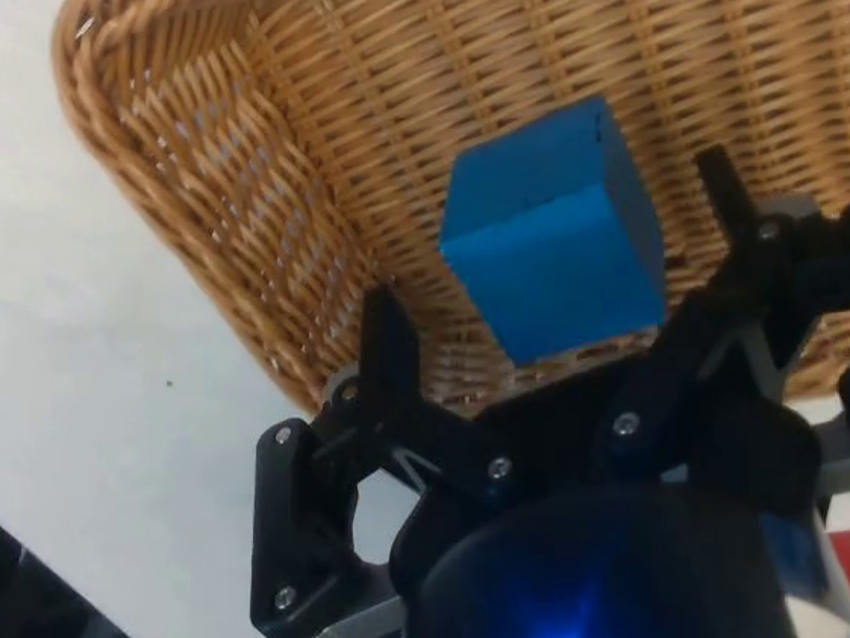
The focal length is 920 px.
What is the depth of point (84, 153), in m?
0.332
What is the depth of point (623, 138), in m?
0.279
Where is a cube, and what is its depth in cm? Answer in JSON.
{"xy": [558, 232], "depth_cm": 24.6}
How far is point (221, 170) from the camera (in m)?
0.278
